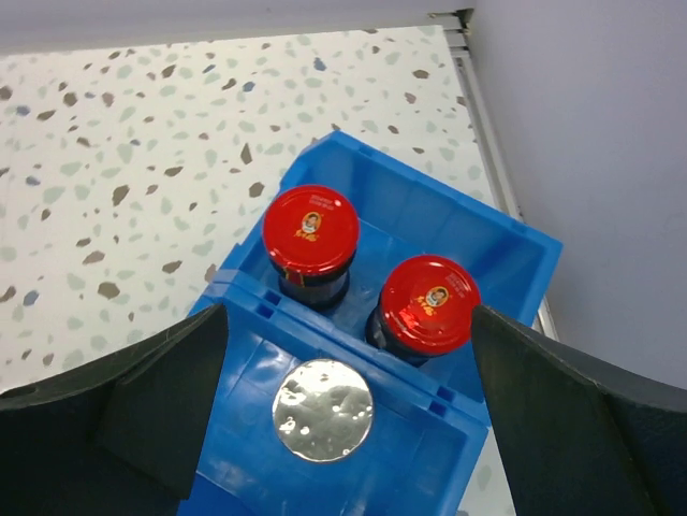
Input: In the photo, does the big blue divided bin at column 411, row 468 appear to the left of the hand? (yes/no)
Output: no
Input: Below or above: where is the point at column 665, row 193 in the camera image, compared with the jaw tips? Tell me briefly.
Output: The point at column 665, row 193 appears above the jaw tips in the camera image.
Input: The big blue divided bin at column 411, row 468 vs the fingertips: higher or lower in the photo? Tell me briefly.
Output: In the photo, the big blue divided bin at column 411, row 468 appears lower than the fingertips.
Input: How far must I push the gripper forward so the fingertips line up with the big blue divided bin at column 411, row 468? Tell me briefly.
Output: Approximately 0.6 in.
